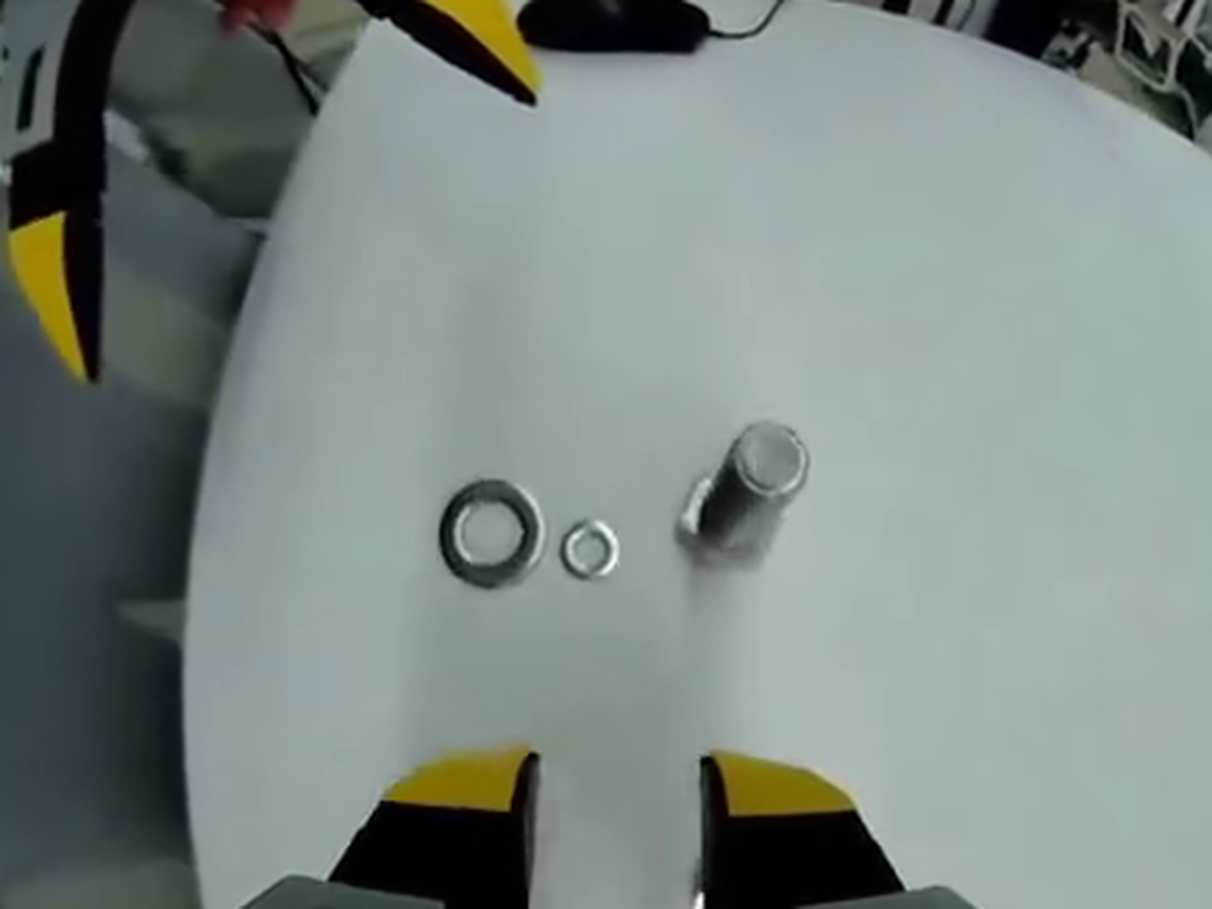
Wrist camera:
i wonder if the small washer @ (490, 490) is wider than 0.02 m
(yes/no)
Yes
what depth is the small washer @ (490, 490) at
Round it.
It's 20 cm away.
